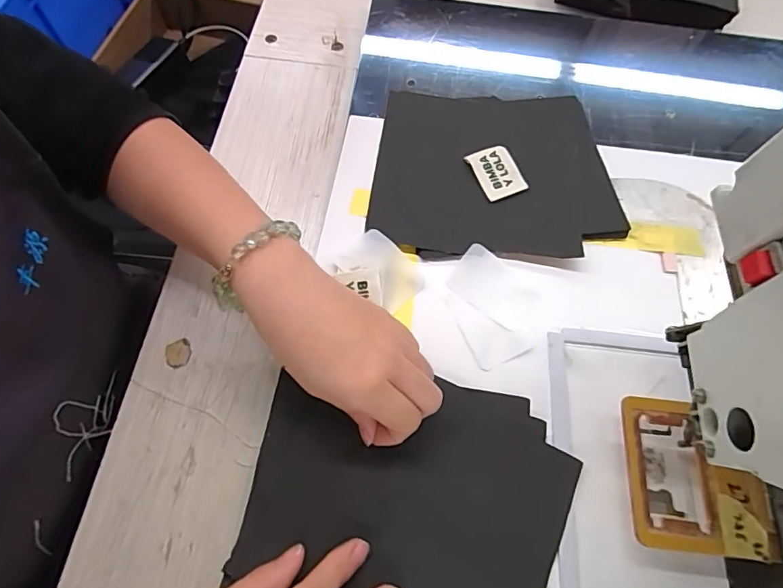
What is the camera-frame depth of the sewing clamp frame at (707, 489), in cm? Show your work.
Opposite edges: (686, 402), (686, 553)
Real size across the view ≈ 8.9 cm
Size in pixels = 553 - 402 = 151 px
Focal length ≈ 480 px
Distance from the camera = focal length · real size / size in pixels = 480 · 8.9 / 151 = 28.3 cm
